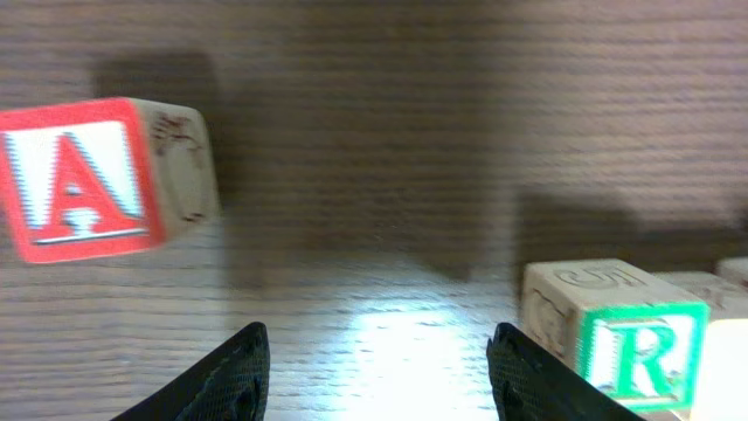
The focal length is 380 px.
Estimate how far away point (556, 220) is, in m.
0.11
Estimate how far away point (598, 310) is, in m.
0.09
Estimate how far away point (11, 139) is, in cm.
7.2
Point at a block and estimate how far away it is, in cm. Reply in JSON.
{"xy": [108, 174], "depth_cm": 7.4}
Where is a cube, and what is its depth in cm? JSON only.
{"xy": [718, 399], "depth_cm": 9.1}
